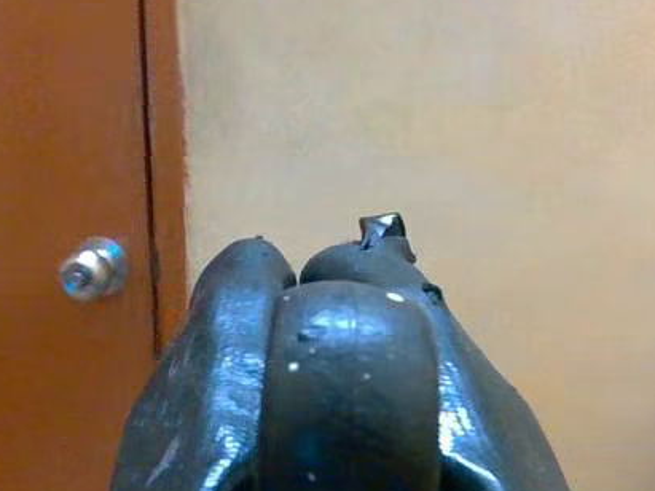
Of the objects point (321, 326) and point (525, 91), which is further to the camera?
point (525, 91)

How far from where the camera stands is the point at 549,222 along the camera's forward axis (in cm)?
62.7

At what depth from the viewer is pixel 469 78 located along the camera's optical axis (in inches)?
24.87

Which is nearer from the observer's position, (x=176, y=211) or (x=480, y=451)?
(x=480, y=451)

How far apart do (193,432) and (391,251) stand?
1.72 inches

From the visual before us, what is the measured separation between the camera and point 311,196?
632 millimetres

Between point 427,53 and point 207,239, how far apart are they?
280 millimetres

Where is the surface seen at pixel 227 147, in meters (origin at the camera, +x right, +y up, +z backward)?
(-0.097, 0.096, -0.631)

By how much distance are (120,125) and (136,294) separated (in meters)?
0.171

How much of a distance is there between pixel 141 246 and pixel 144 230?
0.057 feet

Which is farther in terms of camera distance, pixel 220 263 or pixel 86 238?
pixel 86 238

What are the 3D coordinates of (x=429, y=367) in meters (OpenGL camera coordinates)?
(0.009, -0.011, -0.063)

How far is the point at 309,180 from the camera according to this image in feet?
2.059

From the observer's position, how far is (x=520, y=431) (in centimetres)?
6.7

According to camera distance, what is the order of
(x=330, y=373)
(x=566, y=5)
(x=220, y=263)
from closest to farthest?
(x=330, y=373)
(x=220, y=263)
(x=566, y=5)

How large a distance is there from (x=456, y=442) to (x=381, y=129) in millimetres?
576

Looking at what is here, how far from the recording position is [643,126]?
62.3 centimetres

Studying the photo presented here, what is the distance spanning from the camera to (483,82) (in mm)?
631

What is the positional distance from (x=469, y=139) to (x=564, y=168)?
8.8 cm

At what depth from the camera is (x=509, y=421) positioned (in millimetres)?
67

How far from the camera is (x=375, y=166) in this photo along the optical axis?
62.2cm

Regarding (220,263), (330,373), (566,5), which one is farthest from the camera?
(566,5)

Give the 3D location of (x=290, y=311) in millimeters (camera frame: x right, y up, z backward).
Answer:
(-4, -7, -67)
